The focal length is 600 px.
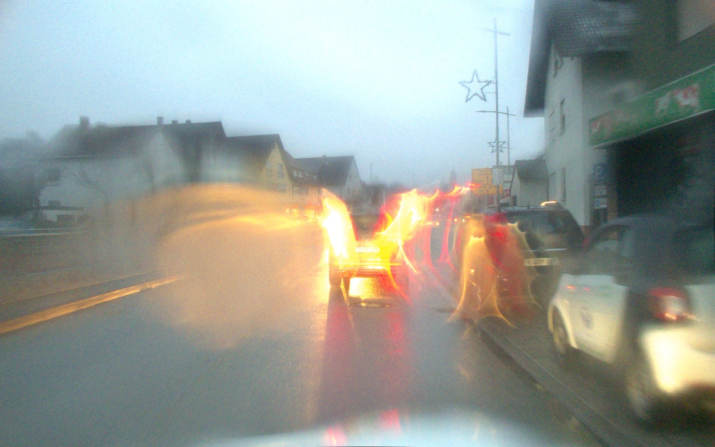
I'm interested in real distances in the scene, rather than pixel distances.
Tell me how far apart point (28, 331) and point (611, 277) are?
7.33m

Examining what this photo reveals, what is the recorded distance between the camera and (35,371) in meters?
6.06

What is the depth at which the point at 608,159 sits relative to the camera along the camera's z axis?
1327 centimetres

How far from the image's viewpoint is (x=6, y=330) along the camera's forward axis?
7977mm

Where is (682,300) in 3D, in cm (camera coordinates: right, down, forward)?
(222, 54, 419)

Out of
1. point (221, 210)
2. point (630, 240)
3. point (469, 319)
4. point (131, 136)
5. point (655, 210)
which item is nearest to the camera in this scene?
point (630, 240)

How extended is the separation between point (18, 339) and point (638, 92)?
39.3 ft

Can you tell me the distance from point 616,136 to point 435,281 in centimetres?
526

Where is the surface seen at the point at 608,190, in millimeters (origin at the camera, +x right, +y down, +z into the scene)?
(5403, -611, 13252)

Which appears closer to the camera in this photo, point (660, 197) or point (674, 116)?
point (674, 116)

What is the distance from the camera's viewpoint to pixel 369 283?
12517 mm

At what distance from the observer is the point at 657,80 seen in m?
12.5

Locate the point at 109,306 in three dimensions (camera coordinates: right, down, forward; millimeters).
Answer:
(-4416, 1435, 10452)

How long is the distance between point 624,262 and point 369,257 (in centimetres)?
797

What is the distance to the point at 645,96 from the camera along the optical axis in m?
11.1

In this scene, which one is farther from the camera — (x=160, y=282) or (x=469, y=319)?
(x=160, y=282)

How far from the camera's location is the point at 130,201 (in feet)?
174

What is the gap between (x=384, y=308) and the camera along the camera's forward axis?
33.6 feet

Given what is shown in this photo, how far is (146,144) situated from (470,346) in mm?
52487

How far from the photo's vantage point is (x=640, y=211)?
43.4 ft

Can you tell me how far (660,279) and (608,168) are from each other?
9.73 metres

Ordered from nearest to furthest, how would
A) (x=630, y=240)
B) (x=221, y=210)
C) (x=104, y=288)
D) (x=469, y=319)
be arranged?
1. (x=630, y=240)
2. (x=469, y=319)
3. (x=104, y=288)
4. (x=221, y=210)
